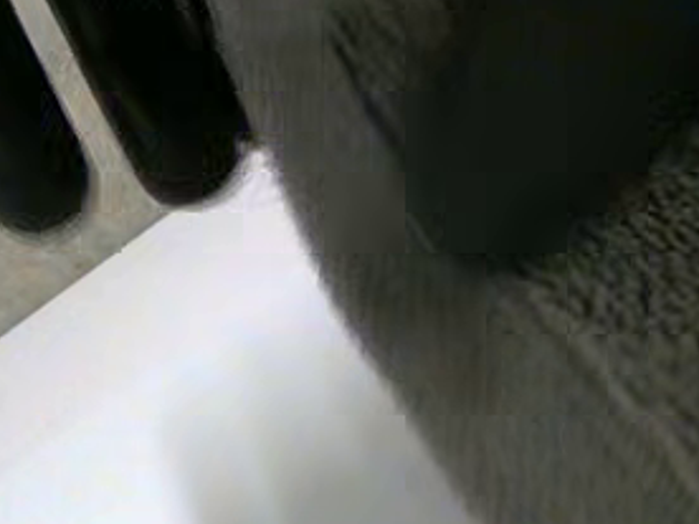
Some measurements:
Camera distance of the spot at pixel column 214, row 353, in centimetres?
Approximately 31.3 centimetres.
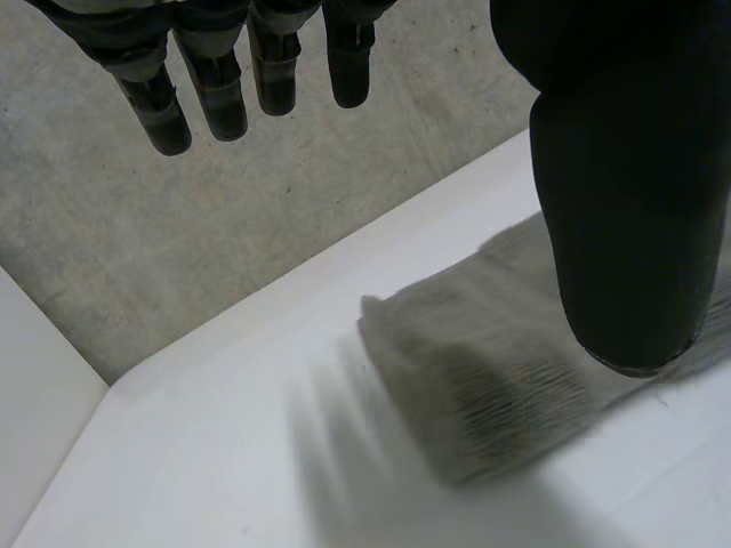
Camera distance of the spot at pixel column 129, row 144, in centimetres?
Approximately 56.6 centimetres.
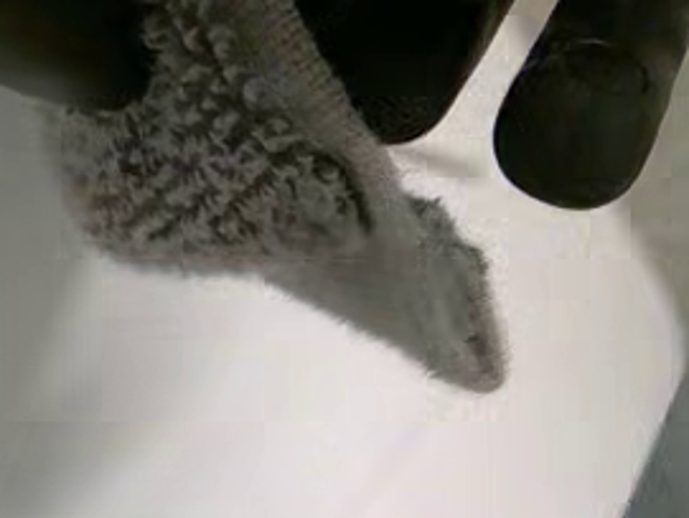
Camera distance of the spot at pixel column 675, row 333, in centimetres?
Approximately 76.3 centimetres.
